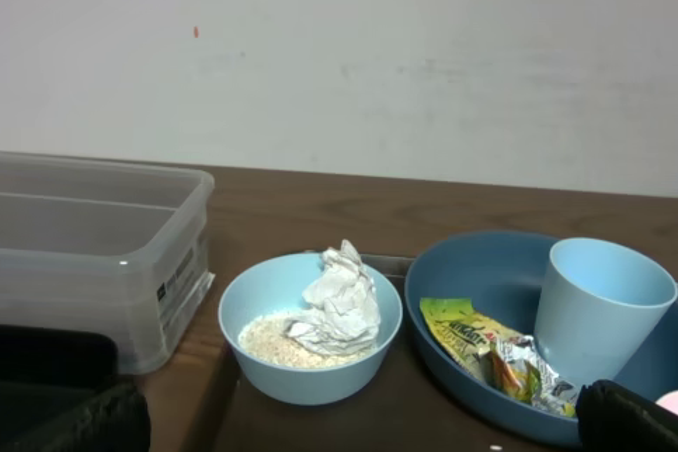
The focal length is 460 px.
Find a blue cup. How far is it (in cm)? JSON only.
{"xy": [605, 323], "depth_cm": 26.0}
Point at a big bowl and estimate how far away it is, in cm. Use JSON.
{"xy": [492, 271], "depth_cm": 39.1}
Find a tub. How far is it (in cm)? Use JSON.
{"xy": [49, 260], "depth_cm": 24.3}
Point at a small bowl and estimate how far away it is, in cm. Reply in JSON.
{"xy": [309, 383], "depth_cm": 26.2}
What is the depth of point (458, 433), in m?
0.28
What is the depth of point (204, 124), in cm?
59.6
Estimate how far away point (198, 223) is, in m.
0.32
